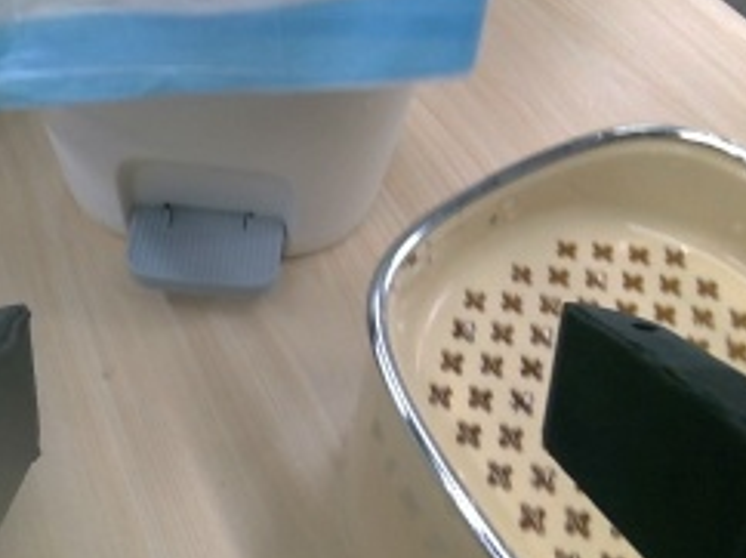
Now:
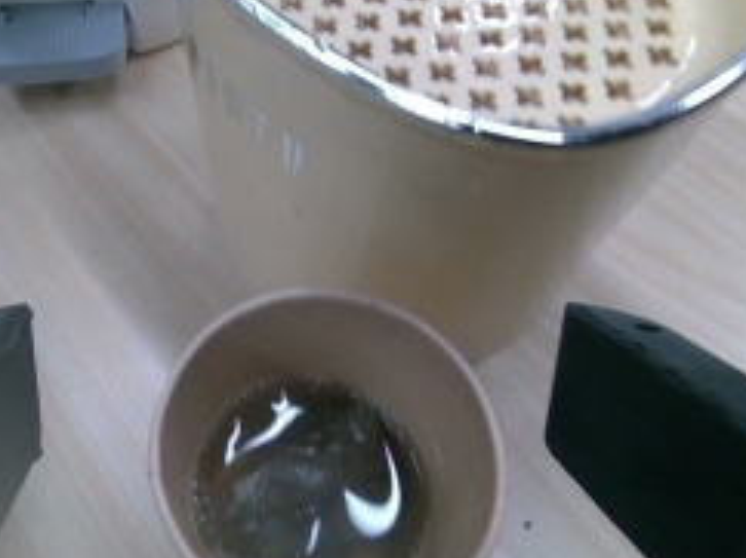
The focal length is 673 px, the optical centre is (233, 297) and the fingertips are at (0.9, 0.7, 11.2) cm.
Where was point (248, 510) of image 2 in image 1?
out of view
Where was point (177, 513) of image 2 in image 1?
out of view
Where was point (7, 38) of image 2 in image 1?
[168, 245]
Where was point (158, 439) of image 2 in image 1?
out of view
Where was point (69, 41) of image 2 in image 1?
[227, 260]
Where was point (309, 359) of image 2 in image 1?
out of view
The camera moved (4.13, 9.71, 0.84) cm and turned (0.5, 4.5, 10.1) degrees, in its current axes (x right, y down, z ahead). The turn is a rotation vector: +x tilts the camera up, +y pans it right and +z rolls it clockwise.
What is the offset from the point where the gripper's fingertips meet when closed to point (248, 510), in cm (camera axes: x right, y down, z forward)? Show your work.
Same point in image 1: out of view, so can't triangulate
Depth ≈ 16.9 cm
Right of the camera = (x − centre x) × depth ÷ focal length = (248 − 233) × 16.9 ÷ 673 = 0.4 cm
Down from the camera = (y − centre y) × depth ÷ focal length = (510 − 297) × 16.9 ÷ 673 = 5.3 cm
From the fingertips = (right, down, depth) − fingertips = (0.4, 5.3, 16.9) − (0.9, 0.7, 11.2) = (-0.5, 4.6, 5.7) cm
Is that point where the fingertips would close? no
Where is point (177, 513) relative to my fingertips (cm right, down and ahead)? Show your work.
Same point in image 1: out of view, so can't triangulate
Depth ≈ 14.3 cm
Right of the camera = (x − centre x) × depth ÷ focal length = (177 − 233) × 14.3 ÷ 673 = -1.2 cm
Down from the camera = (y − centre y) × depth ÷ focal length = (513 − 297) × 14.3 ÷ 673 = 4.6 cm
From the fingertips = (right, down, depth) − fingertips = (-1.2, 4.6, 14.3) − (0.9, 0.7, 11.2) = (-2.1, 3.9, 3.1) cm
Is that point where the fingertips would close? no
